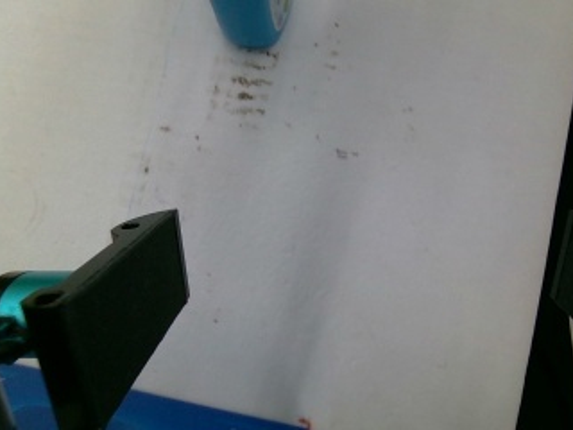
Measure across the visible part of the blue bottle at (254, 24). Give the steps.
True size ≈ 4.2 cm
Endpoints: (221, 24), (283, 24)
Size in pixels = 283 − 221 = 62 px
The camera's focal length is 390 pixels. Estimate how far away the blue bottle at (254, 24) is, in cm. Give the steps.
Depth = focal length × true size / size in pixels = 390 × 4.2 / 62 = 26.4 cm
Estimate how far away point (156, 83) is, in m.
0.276
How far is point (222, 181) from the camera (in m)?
0.273
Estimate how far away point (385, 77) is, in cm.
28.6
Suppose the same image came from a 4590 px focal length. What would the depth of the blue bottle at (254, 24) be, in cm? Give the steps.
Depth = focal length × true size / size in pixels = 4590 × 4.2 / 62 = 310.9 cm
